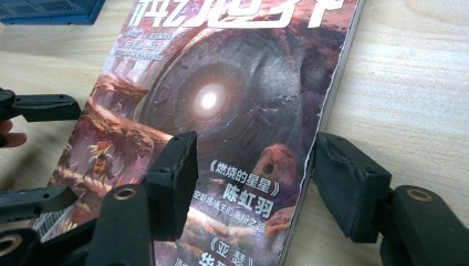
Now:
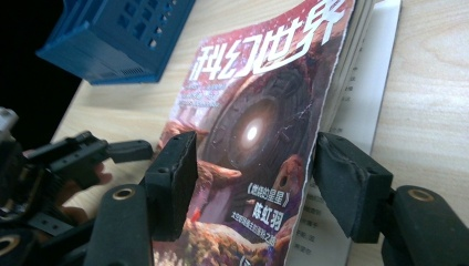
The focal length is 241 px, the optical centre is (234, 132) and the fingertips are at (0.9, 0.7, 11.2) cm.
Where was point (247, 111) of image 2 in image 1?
[199, 71]
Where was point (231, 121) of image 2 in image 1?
[178, 80]
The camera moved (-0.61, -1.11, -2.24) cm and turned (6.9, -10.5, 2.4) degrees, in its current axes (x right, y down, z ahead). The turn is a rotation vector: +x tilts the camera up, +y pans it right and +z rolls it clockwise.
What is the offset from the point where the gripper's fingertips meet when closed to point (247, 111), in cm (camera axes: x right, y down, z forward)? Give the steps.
In image 1: (199, 71)
Lens distortion: small
Without the rotation = (199, 71) rotated by (-6.9, 10.5, -2.4) degrees = (242, 102)
Shift in y = 102 - 111 = -9 px, too small to triangulate
Estimated depth: about 18.2 cm
Right of the camera = (x - centre x) * depth / focal length = (247 - 234) * 18.2 / 241 = 1.0 cm
Down from the camera = (y - centre y) * depth / focal length = (111 - 132) * 18.2 / 241 = -1.6 cm
Offset = (right, down, depth) - fingertips = (1.0, -1.6, 18.2) - (0.9, 0.7, 11.2) = (0.1, -2.3, 7.0) cm
Between the fingers? no
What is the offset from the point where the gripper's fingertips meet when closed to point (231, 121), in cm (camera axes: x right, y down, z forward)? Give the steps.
In image 1: (178, 80)
Lens distortion: small
Without the rotation = (178, 80) rotated by (-6.9, 10.5, -2.4) degrees = (222, 112)
Shift in x = 222 - 231 = -9 px, too small to triangulate
Estimated depth: about 18.9 cm
Right of the camera = (x - centre x) * depth / focal length = (231 - 234) * 18.9 / 241 = -0.2 cm
Down from the camera = (y - centre y) * depth / focal length = (121 - 132) * 18.9 / 241 = -0.9 cm
Offset = (right, down, depth) - fingertips = (-0.2, -0.9, 18.9) - (0.9, 0.7, 11.2) = (-1.1, -1.6, 7.7) cm
Between the fingers? no
